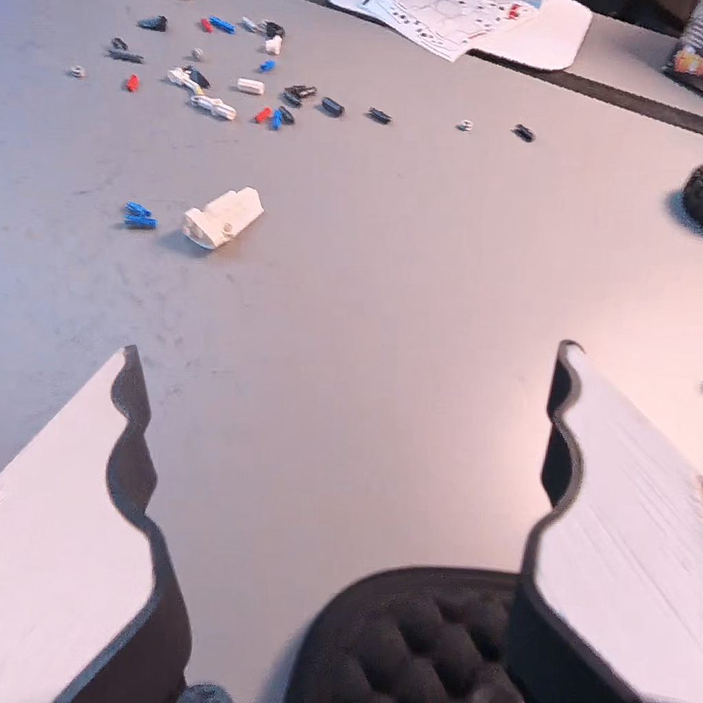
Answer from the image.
[request] Please estimate how far the surface at (103,359) lies from the surface at (28,41). A rough figure will do.
[reply] I'd say 0.30 m.
[request] Could you estimate how far the surface at (28,41) is from the camera? A rough figure will do.
[reply] Around 0.42 m.
[request] depth of the surface at (103,359)
A rough figure will do.
[reply] Somewhere near 0.25 m.
[request] Is the surface at (159,553) nearer the camera than the surface at (178,297) is? Yes or no?
[reply] Yes.
[request] what depth is the surface at (647,272) at
A rough figure will do.
[reply] Estimated at 0.33 m.
[request] How far does the camera sit from the surface at (391,409)? A rough figure will do.
[reply] Somewhere near 0.25 m.
[request] In this picture, how far from the camera is the surface at (409,699)? A rough figure will do.
[reply] The camera is 0.16 m from the surface at (409,699).
